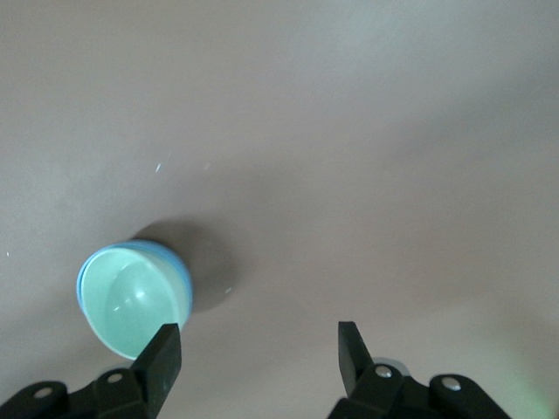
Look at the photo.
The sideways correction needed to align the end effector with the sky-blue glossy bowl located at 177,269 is 10.6 centimeters left.
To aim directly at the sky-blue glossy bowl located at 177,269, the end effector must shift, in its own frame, down.
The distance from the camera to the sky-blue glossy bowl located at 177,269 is 38.6 centimeters.
